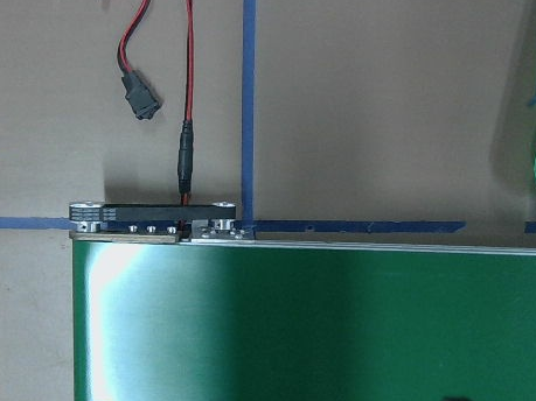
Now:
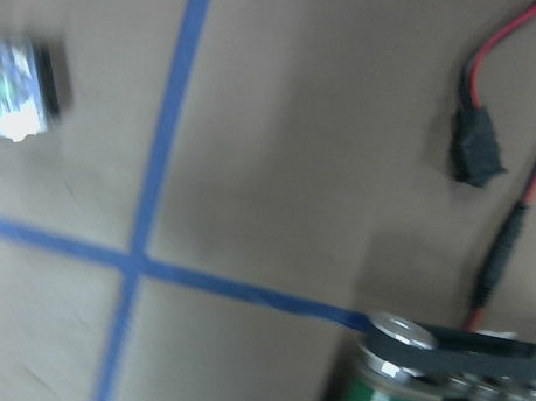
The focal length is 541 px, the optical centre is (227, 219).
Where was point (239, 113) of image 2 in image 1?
[0, 118]
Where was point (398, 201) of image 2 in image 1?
[111, 141]
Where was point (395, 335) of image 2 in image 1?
[80, 205]
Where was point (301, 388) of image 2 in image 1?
hidden
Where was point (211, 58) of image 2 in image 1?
out of view
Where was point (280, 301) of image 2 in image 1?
[63, 223]
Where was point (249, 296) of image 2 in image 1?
[43, 226]
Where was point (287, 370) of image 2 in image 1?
hidden
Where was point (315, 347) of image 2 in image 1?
hidden
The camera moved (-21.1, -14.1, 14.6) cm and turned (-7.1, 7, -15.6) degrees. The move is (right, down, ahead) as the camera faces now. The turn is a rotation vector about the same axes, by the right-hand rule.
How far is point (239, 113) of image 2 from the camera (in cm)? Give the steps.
Same point in image 1: (0, 118)
Lens distortion: small
Corrected for the turn = (0, 118) rotated by (7.1, -7, 15.6) degrees = (-43, -35)
Disparity in x = -43 - 239 = -282 px
Pixels from centre = -43 - 227 = -270 px
Depth = (focal length * move right - pixels from centre * move ahead) / disparity = (541 * (-21.1) - (-270) * 14.6) / (-282) = (-11415.1 - (-3942)) / (-282) = -7473.1 / (-282) = 26.5 cm
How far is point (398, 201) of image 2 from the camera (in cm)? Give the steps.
Same point in image 1: (111, 141)
Lens distortion: small
Corrected for the turn = (111, 141) rotated by (7.1, -7, 15.6) degrees = (72, 28)
Disparity in x = 72 - 398 = -326 px
Pixels from centre = 72 - 227 = -155 px
Depth = (focal length * move right - pixels from centre * move ahead) / disparity = (541 * (-21.1) - (-155) * 14.6) / (-326) = (-11415.1 - (-2263)) / (-326) = -9152.1 / (-326) = 28.1 cm
